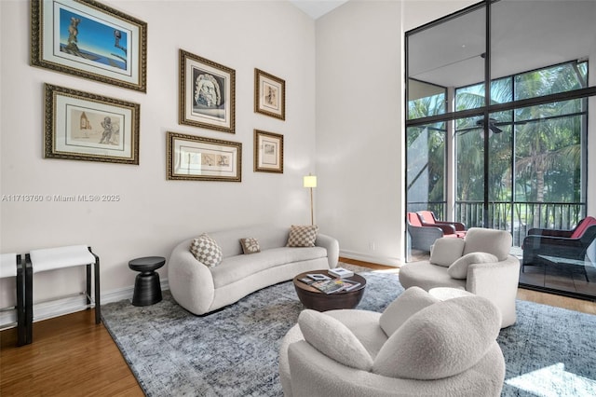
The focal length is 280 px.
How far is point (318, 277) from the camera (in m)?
2.96
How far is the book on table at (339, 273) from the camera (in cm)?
307.4
